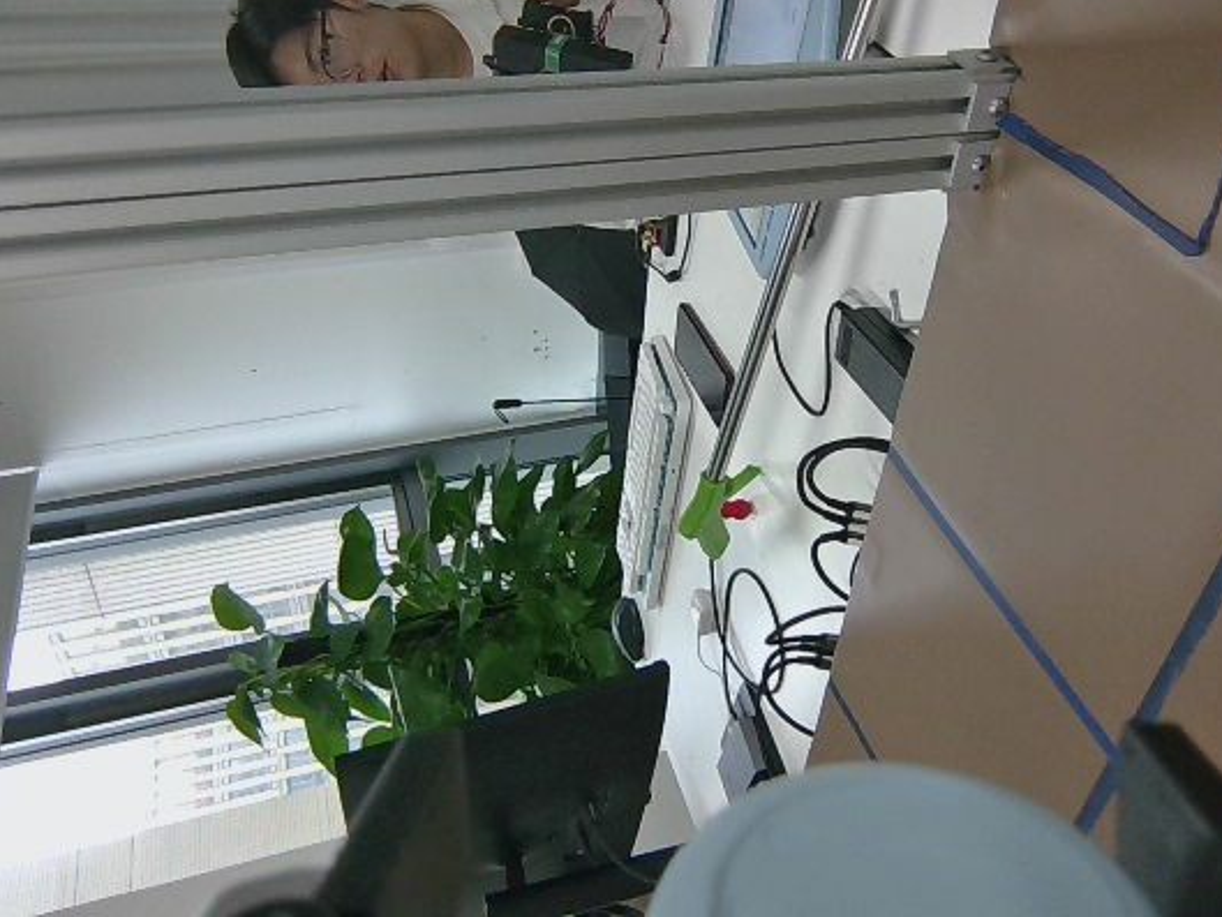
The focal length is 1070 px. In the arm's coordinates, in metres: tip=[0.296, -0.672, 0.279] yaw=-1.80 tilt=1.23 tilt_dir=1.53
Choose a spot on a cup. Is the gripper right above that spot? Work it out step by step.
Cup: pixel (885, 848)
Where the gripper would land: right of the picture
Error right in the picture ≈ 0.041 m (measured in the arm's xy plane; from this camera angle, the point appears left of the landing spot)
Error up in the picture ≈ 0.018 m
Picture right, in the arm's axes = (cos(yaw), sin(yaw)) = (cos(-1.80), sin(-1.80)) = (-0.227, -0.974)
Picture up, in the arm's axes = (-sin(yaw), cos(yaw)) = (0.974, -0.227)
Move = error right × picture right + error up × picture up = 0.041 × (-0.227, -0.974) + 0.018 × (0.974, -0.227) = (0.008, -0.044) m
New position = tip + move = (0.296, -0.672) + (0.008, -0.044) = (0.304, -0.716) m
Length of the move = √(0.008² + (-0.044)²) = 0.045 m
Lined up (within 0.02 m)? 0.045 ≥ 0.02, so no
